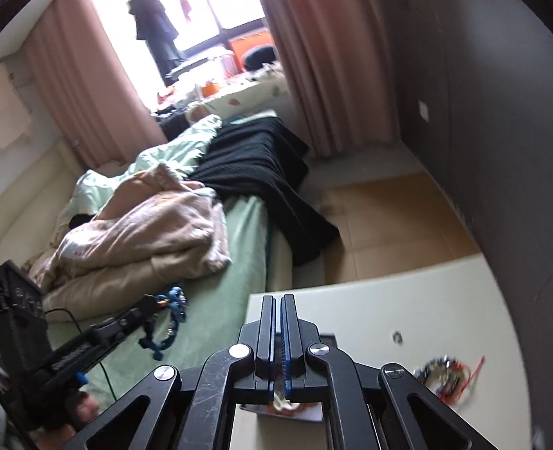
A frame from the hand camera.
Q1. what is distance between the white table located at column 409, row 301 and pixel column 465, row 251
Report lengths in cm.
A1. 71.7 cm

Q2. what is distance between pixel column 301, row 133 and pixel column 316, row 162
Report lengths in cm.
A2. 24.0 cm

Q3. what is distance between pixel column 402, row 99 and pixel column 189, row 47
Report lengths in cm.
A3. 207.9 cm

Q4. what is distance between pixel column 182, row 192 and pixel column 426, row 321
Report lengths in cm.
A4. 62.9 cm

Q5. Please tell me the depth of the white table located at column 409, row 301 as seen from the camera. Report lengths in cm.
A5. 31.5 cm

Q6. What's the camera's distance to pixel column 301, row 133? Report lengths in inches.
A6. 58.3 in

